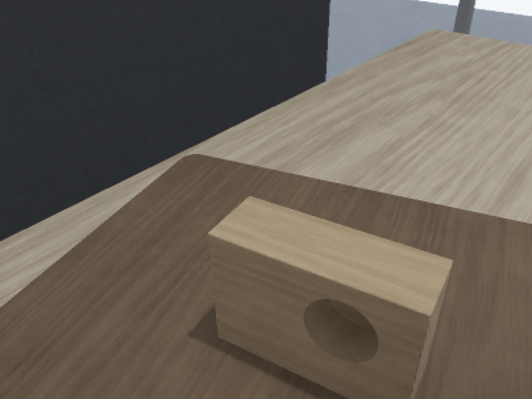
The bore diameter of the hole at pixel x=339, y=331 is 4.1 cm.
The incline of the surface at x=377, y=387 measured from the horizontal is 90°.
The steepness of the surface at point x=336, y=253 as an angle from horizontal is 0°.
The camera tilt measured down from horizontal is 33°.
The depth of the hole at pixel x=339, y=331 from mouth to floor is 2.7 cm.
